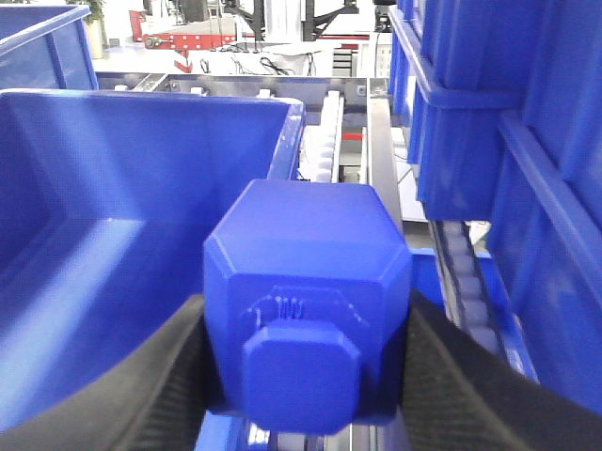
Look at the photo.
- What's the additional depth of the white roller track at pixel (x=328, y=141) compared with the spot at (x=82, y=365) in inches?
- 15.4 inches
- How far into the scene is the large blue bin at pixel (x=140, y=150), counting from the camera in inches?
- 21.6 inches
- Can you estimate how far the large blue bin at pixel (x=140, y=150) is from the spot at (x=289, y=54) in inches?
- 49.4 inches
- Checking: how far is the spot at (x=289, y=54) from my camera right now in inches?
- 66.7 inches
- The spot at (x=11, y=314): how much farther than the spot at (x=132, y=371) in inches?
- 15.5 inches
